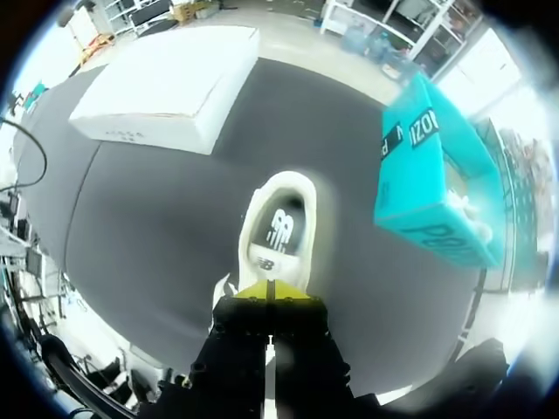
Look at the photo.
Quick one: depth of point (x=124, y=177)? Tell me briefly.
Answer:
26.3 centimeters or so.
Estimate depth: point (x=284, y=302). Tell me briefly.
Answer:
Around 8.2 centimeters.
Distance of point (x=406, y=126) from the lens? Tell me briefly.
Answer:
Point (x=406, y=126) sits about 23.2 centimeters away.
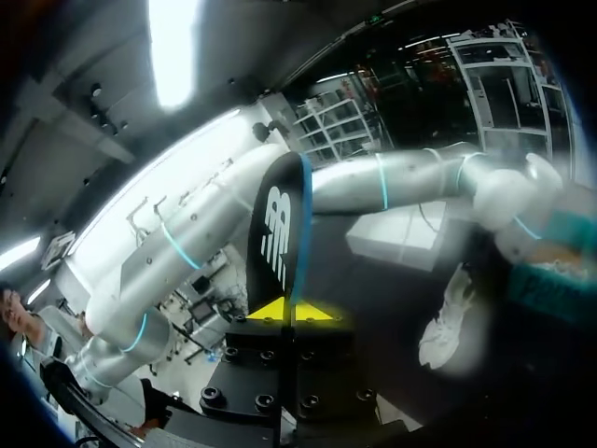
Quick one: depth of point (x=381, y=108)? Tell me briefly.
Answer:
296.0 centimeters or so.
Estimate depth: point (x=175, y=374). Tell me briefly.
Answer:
Around 157.5 centimeters.
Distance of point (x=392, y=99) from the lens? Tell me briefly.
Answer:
Point (x=392, y=99) sits about 332.6 centimeters away.
